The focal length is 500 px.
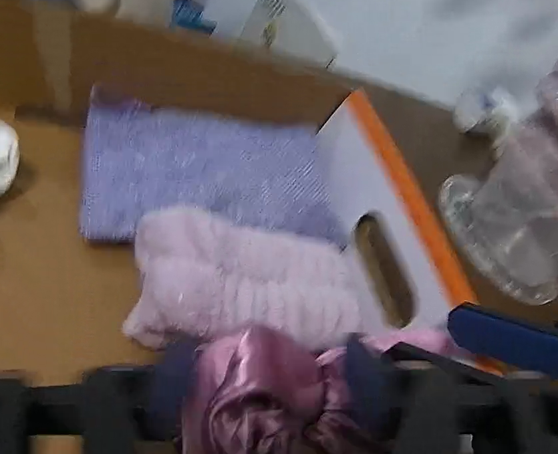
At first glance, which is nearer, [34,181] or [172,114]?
[34,181]

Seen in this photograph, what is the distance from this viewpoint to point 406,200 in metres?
0.244

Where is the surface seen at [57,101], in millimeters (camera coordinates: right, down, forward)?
(-121, -68, 249)

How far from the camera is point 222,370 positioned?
138 mm

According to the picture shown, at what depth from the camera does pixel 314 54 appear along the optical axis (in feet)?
3.467

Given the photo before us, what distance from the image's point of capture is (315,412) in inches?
5.70

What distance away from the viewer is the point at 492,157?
1.824ft

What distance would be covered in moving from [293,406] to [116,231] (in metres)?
0.118

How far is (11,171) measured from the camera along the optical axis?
201 millimetres

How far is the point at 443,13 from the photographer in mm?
763

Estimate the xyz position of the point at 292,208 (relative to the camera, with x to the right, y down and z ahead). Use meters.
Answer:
(0.007, -0.009, 0.247)

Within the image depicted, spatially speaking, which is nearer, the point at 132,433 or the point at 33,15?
the point at 132,433

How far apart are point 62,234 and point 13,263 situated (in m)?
0.029

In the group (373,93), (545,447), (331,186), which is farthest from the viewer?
(373,93)

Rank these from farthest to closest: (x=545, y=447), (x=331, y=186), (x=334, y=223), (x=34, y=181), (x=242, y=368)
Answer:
(x=331, y=186) → (x=334, y=223) → (x=34, y=181) → (x=242, y=368) → (x=545, y=447)

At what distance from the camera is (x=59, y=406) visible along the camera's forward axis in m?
0.088

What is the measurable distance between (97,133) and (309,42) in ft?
3.014

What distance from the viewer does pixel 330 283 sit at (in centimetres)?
21.7

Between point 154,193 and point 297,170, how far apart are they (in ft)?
0.249

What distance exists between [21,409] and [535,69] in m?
0.726

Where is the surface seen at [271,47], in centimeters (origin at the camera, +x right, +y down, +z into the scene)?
(-1.8, -45.0, 120.2)

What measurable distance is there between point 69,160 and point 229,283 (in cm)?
11.9
